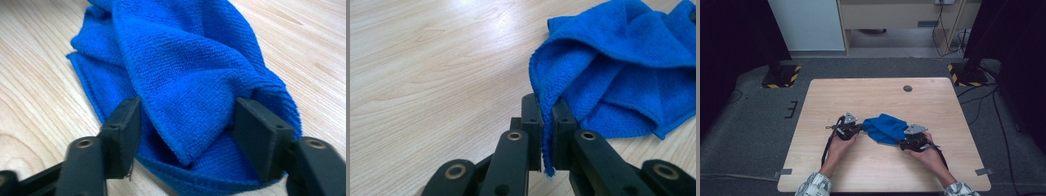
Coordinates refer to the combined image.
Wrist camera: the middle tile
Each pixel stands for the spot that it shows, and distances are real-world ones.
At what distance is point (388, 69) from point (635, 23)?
8.93 inches

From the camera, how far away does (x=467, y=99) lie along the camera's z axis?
0.150 m

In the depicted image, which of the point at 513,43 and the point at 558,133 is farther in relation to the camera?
the point at 513,43

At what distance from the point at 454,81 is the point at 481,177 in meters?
0.115

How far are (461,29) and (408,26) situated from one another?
60mm

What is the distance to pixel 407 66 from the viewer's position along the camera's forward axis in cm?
16.7

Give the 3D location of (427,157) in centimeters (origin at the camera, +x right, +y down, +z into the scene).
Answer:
(-6.7, 4.2, 12.3)

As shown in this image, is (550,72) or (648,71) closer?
(550,72)

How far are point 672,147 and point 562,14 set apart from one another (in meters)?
0.182

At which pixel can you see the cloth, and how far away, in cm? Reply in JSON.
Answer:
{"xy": [619, 57], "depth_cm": 9.6}

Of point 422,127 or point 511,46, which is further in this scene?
point 511,46

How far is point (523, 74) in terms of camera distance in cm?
16.7

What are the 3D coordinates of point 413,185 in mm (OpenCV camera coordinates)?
(-71, 57, 113)

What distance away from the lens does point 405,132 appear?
0.433ft

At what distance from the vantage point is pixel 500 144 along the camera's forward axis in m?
0.066

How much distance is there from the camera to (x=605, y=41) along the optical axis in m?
0.100

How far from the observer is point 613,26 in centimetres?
11.3

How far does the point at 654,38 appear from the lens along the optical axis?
125 millimetres
